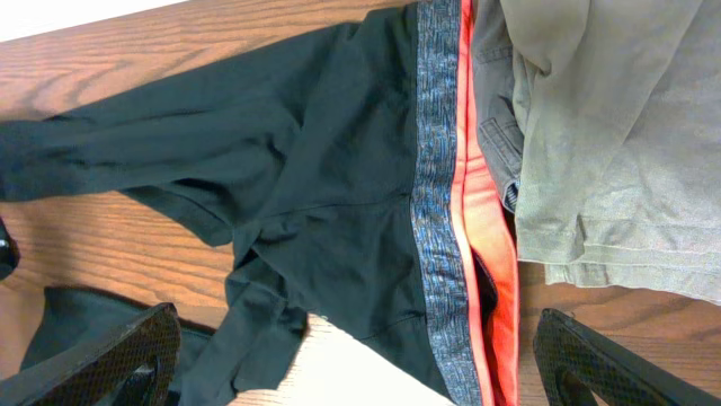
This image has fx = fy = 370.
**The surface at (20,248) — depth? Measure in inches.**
Maybe 18.9 in.

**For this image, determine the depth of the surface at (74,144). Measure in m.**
It's about 0.466 m away.

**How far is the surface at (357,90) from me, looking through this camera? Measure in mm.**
Depth: 357 mm.

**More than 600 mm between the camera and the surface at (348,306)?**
no

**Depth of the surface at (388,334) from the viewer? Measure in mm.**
Its depth is about 327 mm.

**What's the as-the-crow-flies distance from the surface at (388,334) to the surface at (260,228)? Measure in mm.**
About 164 mm.

